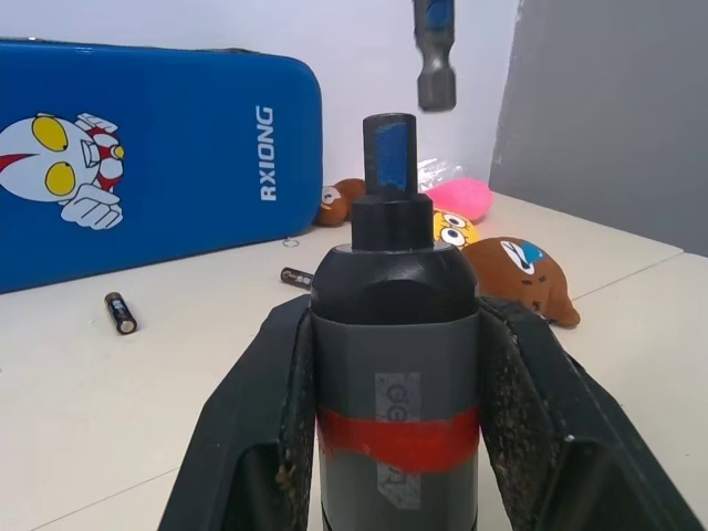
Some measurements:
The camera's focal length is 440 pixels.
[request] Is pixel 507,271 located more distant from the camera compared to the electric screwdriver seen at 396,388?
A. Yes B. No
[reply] A.
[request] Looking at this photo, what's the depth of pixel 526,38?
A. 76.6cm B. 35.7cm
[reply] A.
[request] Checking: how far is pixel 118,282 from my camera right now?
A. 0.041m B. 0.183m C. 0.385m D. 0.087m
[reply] C.
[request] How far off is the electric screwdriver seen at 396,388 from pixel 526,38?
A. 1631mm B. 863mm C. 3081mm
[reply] B.
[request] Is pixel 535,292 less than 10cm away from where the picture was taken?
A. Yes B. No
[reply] B.
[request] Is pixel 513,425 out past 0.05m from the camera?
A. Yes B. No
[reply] A.
